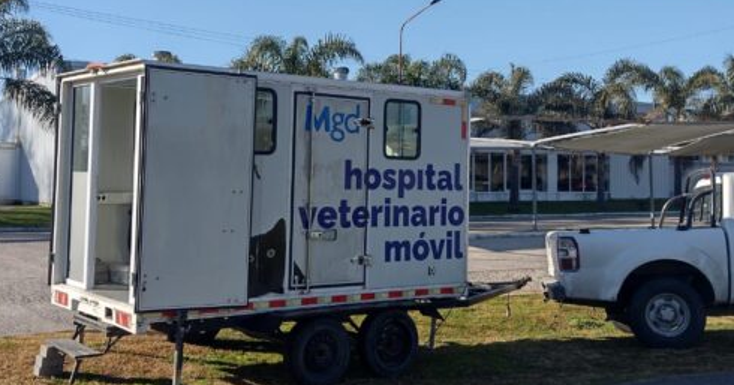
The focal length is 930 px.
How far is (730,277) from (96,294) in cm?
644

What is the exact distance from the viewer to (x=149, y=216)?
7255 mm

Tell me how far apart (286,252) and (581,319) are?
5.30m

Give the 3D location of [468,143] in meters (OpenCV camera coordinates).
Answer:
(1.02, -0.50, 9.41)

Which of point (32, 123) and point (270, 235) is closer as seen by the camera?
point (270, 235)

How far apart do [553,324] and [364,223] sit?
4.05m

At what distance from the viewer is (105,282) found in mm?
8638

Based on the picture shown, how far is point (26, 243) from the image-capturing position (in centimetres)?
2302

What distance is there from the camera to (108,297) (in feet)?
26.1

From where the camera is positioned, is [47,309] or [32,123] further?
[32,123]

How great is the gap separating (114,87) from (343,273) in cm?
269

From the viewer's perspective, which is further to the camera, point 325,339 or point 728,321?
point 728,321

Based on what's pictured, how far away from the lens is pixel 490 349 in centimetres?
1007

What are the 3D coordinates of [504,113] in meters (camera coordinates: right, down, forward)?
(6.30, -3.66, 42.94)

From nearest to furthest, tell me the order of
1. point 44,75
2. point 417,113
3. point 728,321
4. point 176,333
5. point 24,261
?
point 176,333, point 417,113, point 728,321, point 24,261, point 44,75

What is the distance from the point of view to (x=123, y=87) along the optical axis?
8.52m

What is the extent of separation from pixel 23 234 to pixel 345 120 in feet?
66.3

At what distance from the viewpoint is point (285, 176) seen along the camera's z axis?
26.7ft

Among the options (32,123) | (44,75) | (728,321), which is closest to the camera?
(728,321)

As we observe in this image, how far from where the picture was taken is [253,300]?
7.89 meters

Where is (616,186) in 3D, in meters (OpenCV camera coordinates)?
(13.58, -0.34, 51.15)

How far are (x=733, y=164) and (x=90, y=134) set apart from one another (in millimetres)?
51223

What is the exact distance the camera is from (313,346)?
27.4 ft
